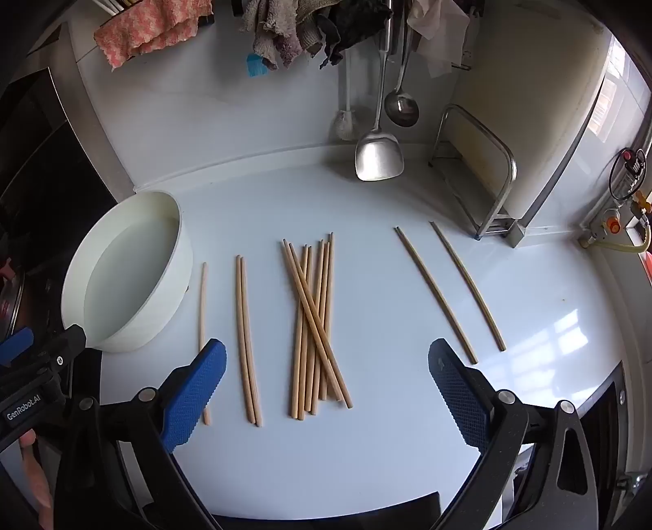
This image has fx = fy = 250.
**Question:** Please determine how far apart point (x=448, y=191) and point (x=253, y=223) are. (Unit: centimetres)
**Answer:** 36.8 centimetres

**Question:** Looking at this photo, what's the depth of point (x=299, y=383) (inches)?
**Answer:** 10.4 inches

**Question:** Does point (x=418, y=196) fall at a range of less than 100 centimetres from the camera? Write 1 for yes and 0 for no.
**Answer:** 1

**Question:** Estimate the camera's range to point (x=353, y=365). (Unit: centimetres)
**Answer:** 27.5 centimetres

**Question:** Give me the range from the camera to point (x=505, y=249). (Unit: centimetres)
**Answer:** 35.5 centimetres

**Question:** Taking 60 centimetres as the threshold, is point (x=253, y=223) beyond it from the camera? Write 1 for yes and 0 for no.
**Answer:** 0

